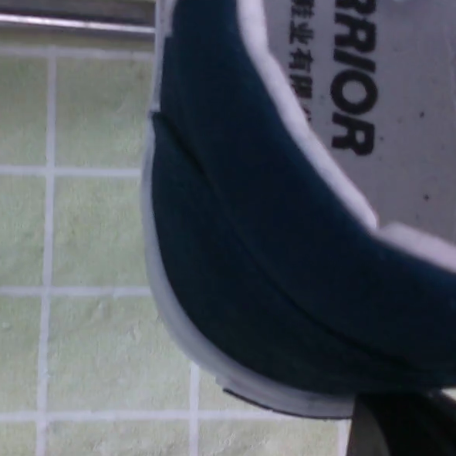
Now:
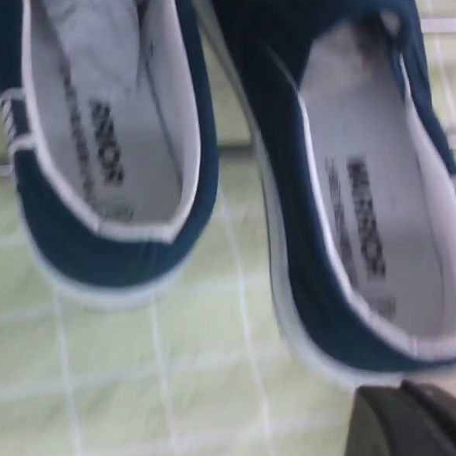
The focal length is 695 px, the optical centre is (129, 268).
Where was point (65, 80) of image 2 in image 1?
out of view
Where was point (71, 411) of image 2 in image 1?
[199, 454]
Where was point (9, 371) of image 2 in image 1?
[113, 376]
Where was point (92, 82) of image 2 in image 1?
out of view
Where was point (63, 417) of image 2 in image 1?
out of view
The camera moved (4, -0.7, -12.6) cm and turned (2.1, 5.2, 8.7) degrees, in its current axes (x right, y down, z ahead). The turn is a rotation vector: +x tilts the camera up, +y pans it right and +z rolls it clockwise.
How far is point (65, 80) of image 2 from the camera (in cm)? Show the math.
In image 1: out of view, so can't triangulate
Depth: about 26.8 cm
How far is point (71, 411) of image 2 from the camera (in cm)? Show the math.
In image 1: (199, 454)
Lens distortion: small
Corrected for the turn = (199, 454) rotated by (-2.1, -5.2, -8.7) degrees = (166, 472)
Shift in x = 166 - 71 = 95 px
Pixels from centre = 166 - 129 = 37 px
Depth = (focal length * move right - pixels from centre * move ahead) / shift = (695 * 4 - 37 * (-12.6)) / 95 = (2780 - (-466.2)) / 95 = 3246.2 / 95 = 34.2 cm
